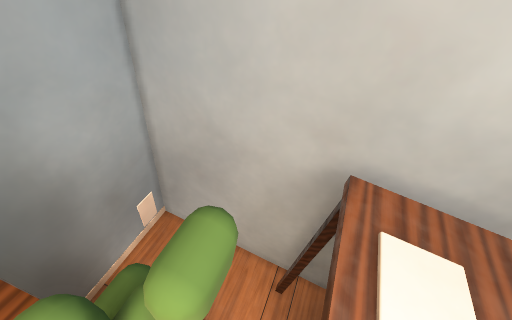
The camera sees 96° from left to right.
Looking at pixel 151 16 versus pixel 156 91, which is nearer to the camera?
pixel 151 16

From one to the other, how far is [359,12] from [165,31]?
547 mm

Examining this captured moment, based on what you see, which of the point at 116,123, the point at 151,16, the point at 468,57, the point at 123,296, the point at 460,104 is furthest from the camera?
the point at 116,123

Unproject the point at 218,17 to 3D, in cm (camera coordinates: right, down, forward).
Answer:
(-10.0, -38.2, 62.1)

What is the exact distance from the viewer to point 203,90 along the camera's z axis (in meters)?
0.796

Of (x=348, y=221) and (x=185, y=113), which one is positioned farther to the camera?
(x=185, y=113)

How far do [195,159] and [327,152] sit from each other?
596 mm

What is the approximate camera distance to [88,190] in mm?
881

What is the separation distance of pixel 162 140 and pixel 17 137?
509 millimetres

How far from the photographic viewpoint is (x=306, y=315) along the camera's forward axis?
1272mm

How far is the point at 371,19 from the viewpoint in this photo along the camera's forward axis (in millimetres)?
499

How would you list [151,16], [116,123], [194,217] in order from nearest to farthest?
1. [194,217]
2. [151,16]
3. [116,123]

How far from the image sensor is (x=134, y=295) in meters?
0.517

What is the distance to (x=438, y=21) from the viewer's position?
0.461 metres

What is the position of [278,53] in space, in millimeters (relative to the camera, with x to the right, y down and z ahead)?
(60, -285, 620)

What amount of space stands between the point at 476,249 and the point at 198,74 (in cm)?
89.2

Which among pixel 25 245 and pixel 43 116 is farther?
pixel 25 245

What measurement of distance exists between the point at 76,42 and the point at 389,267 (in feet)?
3.117

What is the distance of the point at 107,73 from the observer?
76.3cm

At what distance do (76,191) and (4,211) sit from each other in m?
0.203

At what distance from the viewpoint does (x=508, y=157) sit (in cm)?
56.5

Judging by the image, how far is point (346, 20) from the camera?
51.7 centimetres

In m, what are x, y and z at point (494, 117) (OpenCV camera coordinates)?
(0.540, -0.096, 0.525)
